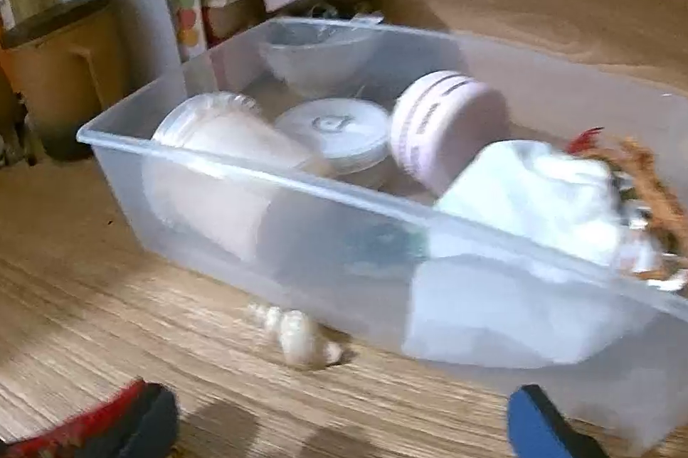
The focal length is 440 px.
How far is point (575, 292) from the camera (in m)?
0.099
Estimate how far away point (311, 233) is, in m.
0.135
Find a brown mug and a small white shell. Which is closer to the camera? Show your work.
Brown mug: pixel (68, 61), depth ≈ 22.5 cm
Small white shell: pixel (305, 347), depth ≈ 15.9 cm
Compare the depths: 15.9 < 22.5
Closer to the camera: small white shell
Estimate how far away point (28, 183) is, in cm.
27.1
